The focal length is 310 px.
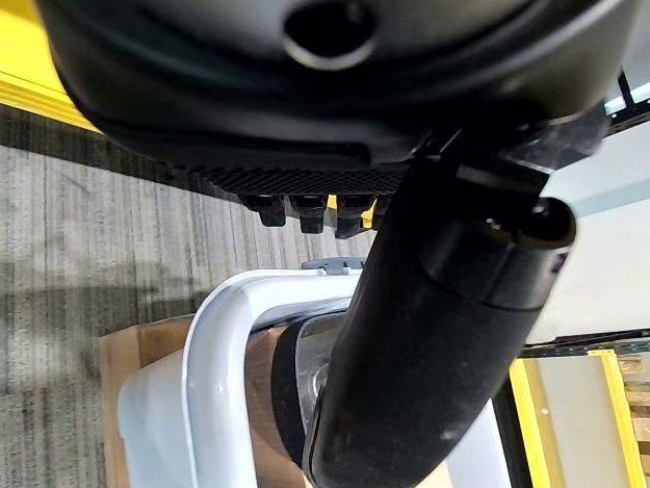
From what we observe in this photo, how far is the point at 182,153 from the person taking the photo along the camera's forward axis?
0.064 meters

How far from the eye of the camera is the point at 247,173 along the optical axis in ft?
0.265

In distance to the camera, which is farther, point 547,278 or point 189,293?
point 189,293

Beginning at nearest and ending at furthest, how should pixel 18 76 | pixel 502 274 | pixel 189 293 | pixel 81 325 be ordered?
pixel 502 274, pixel 18 76, pixel 81 325, pixel 189 293

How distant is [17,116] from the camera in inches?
20.12

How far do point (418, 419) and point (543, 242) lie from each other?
5.8 cm

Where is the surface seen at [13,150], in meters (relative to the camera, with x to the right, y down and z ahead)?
(-0.473, -0.142, 0.497)

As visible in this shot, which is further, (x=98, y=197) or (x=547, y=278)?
(x=98, y=197)

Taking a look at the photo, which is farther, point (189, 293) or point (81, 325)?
point (189, 293)

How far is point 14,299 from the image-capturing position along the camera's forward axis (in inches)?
17.78

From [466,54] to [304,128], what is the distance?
2.7 cm

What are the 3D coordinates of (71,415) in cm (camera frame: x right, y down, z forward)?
(-36.6, 24.8, 45.8)

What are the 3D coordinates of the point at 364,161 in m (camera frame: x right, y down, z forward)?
(0.008, -0.017, 0.066)

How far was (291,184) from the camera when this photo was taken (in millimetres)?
86

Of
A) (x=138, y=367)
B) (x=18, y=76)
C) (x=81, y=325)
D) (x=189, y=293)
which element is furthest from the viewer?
(x=189, y=293)

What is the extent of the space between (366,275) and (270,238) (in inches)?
29.48

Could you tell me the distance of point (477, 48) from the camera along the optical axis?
0.044m

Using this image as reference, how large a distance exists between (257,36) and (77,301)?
0.604 meters

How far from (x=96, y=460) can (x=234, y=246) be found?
1.425ft

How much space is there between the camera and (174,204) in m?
0.660

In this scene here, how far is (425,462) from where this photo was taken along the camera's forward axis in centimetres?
9.2

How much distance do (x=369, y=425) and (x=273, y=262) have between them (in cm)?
72.9

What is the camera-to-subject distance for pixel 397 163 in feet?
0.241
